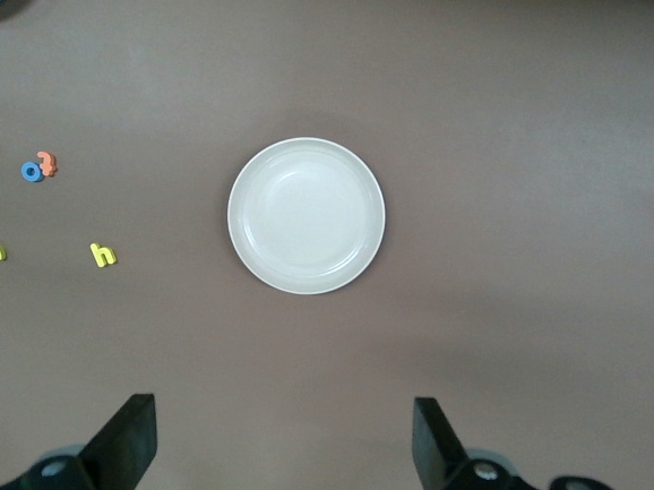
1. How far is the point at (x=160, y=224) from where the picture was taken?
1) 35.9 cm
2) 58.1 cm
2) 58.1 cm
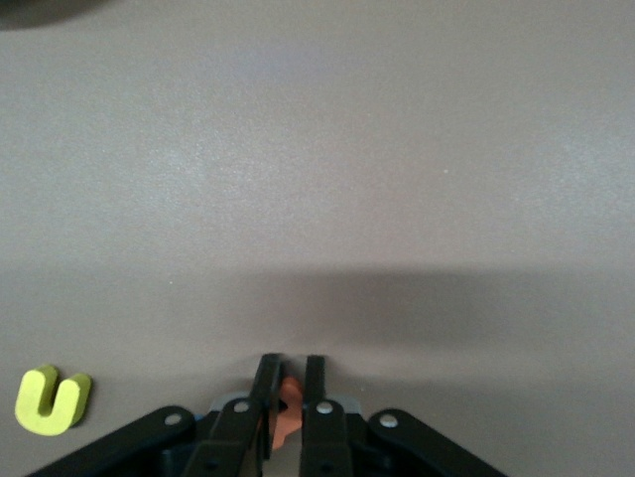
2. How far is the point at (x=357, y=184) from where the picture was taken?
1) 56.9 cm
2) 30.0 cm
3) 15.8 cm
3) 15.8 cm
